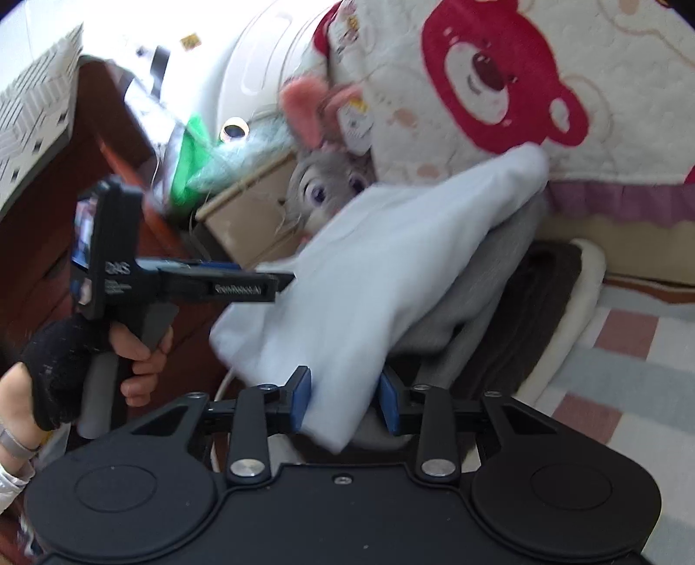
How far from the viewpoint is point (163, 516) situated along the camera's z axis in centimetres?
4.0

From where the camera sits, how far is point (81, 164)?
1.139 ft

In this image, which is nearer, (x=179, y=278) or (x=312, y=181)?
(x=179, y=278)

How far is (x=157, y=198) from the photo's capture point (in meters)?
0.645

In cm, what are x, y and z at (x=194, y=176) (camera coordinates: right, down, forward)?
(-33.0, -28.5, 63.7)

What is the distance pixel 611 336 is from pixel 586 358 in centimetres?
4.1

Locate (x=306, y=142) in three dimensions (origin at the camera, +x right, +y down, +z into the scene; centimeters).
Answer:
(-6.9, -30.2, 55.7)

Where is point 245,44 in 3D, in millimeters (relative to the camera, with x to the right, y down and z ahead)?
(-347, -921, 851)

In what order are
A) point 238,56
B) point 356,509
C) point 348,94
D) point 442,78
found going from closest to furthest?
1. point 356,509
2. point 442,78
3. point 348,94
4. point 238,56

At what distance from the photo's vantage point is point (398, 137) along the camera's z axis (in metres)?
0.465

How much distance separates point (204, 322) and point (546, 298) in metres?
0.477

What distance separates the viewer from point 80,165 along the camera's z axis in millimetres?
347

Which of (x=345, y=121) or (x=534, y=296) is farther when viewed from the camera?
(x=345, y=121)

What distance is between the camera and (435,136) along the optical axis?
16.90 inches

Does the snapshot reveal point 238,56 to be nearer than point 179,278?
No

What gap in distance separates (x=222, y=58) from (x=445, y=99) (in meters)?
0.998

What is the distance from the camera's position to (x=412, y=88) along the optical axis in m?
0.398

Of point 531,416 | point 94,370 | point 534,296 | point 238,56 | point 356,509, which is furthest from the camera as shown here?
point 238,56

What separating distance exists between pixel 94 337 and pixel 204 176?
602 mm

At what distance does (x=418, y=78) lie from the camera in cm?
37.6

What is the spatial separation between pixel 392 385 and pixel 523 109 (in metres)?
0.363

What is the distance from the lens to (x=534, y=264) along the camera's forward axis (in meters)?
0.285

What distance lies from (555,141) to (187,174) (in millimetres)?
688
